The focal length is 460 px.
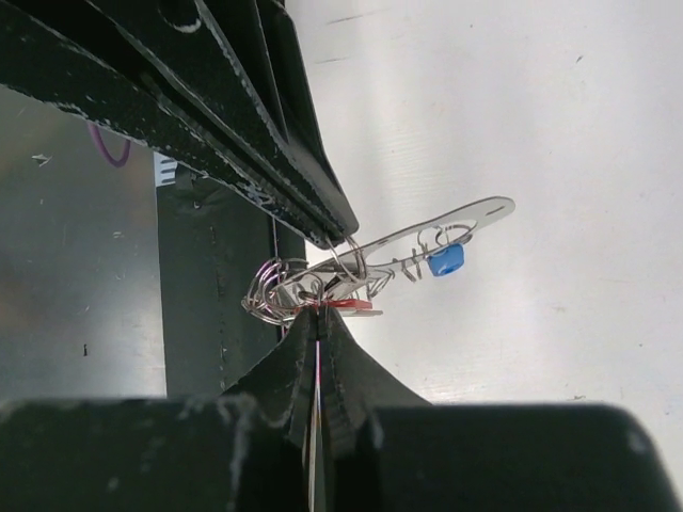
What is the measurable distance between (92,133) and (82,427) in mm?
572

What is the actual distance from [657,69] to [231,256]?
0.429m

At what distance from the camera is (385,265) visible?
17.37 inches

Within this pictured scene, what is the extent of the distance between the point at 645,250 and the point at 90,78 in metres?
0.441

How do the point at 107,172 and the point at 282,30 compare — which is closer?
the point at 282,30

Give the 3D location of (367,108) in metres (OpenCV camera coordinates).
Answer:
(0.025, -0.147, 0.459)

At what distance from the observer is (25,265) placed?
52.2cm

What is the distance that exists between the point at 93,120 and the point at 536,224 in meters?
0.391

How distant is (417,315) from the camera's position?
43.7 cm

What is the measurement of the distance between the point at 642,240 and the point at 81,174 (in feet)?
1.889

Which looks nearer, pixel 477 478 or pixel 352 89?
pixel 477 478

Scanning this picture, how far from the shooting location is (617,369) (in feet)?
1.322

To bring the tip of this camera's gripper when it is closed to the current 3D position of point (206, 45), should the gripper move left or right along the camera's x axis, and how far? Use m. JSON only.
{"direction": "left", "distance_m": 0.026}

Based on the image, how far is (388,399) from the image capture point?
0.078 metres

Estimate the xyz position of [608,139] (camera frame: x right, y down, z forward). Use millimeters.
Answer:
(237, -104, 417)

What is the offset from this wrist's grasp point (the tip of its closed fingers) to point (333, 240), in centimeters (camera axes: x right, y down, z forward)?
(0.5, -2.4, 0.7)

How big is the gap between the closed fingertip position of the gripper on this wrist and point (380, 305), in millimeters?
300

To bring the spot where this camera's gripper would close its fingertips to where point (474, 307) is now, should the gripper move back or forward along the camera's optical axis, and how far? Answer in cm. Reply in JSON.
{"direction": "forward", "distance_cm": 27.9}

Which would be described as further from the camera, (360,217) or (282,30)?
(360,217)

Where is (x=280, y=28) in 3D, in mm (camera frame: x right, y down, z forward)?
(-21, -76, 153)

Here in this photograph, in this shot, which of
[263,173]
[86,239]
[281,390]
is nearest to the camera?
[281,390]

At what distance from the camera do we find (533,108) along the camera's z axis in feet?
1.412

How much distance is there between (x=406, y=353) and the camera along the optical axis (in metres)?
0.436

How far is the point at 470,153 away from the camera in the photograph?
0.438m

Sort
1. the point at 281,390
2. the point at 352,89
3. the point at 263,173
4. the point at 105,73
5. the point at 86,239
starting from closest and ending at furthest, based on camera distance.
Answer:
the point at 281,390 < the point at 105,73 < the point at 263,173 < the point at 352,89 < the point at 86,239

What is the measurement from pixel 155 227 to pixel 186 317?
104 mm

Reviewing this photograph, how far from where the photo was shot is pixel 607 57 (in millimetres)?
422
